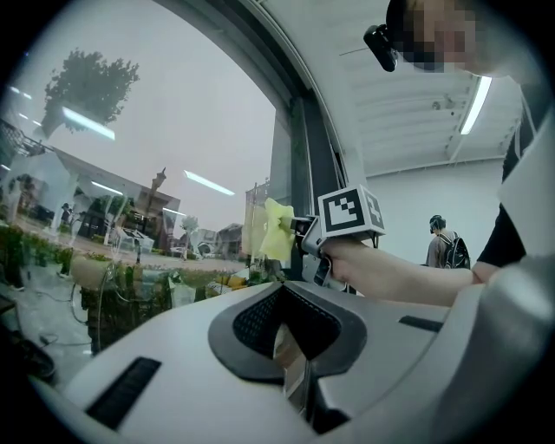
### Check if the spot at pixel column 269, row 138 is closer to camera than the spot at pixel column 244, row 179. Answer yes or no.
no

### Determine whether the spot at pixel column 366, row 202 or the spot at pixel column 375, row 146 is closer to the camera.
Between the spot at pixel column 366, row 202 and the spot at pixel column 375, row 146, the one more in the foreground is the spot at pixel column 366, row 202.

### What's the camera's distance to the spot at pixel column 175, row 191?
The range from the camera to the spot at pixel column 175, row 191 is 32.5 centimetres.

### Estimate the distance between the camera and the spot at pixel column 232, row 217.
The distance from the camera to the spot at pixel column 232, row 217 is 46.0 centimetres.

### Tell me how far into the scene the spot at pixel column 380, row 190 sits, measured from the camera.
Measured from the camera, the spot at pixel column 380, row 190 is 206.3 centimetres away.

